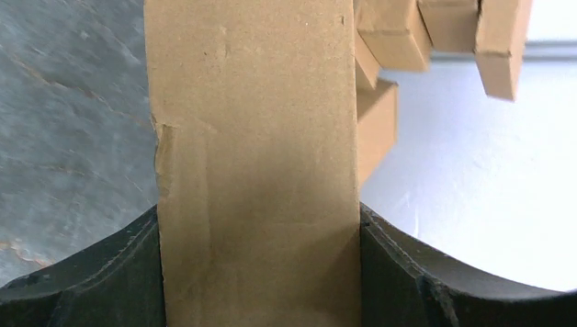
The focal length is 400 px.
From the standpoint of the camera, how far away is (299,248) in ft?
0.37

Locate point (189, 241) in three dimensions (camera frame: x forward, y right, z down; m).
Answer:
(0.111, -0.028, 0.022)

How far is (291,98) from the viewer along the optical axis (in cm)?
11.0

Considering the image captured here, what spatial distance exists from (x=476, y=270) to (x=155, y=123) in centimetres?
8.6

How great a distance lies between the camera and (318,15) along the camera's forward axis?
0.11 metres

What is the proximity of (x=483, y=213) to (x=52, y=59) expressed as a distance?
1.656ft

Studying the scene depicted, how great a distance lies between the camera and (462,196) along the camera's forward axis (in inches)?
21.47

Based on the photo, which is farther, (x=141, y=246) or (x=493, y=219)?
(x=493, y=219)

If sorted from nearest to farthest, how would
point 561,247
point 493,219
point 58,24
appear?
point 58,24
point 561,247
point 493,219

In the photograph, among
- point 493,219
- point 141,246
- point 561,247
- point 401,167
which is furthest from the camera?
point 401,167

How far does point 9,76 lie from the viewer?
0.24 metres

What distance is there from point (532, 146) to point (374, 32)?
31.1cm

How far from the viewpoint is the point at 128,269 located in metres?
0.09

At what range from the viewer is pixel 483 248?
49.5 cm

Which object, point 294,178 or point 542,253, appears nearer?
point 294,178

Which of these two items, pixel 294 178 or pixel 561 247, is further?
pixel 561 247

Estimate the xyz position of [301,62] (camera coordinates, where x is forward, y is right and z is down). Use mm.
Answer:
(110, 4, -28)

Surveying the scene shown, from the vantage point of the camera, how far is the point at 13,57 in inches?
9.53

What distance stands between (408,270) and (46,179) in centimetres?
27.1

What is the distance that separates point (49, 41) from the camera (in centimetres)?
25.9

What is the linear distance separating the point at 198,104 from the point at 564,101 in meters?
0.63

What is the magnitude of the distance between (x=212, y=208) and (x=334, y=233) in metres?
0.04

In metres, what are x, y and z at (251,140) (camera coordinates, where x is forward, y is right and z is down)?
(0.110, -0.010, -0.006)
